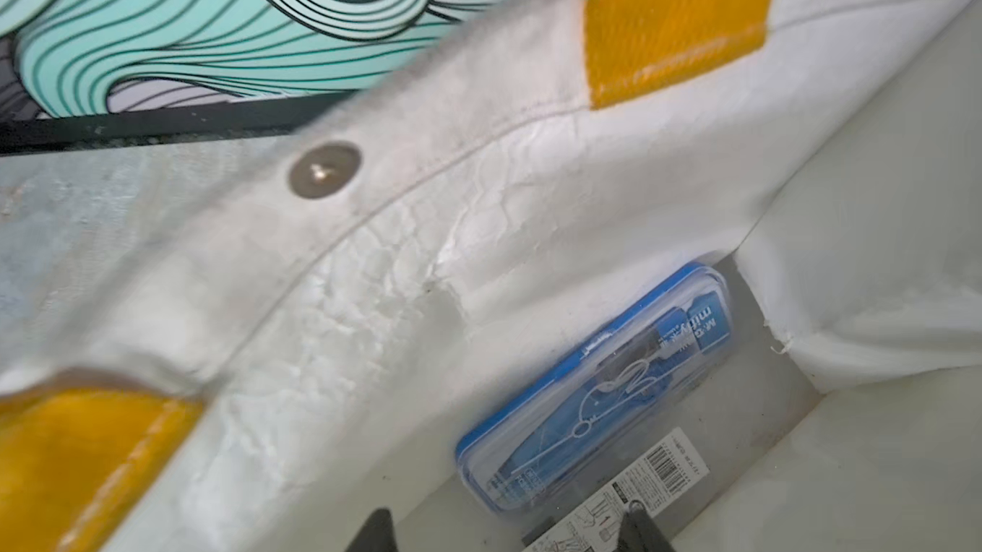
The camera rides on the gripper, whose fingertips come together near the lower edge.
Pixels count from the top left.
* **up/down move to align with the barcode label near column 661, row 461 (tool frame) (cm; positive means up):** -10.4
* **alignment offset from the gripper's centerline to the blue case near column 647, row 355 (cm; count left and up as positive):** (-7.2, -5.4)
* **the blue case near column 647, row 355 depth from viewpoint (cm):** 23.4
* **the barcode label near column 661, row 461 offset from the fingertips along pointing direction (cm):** 11.5
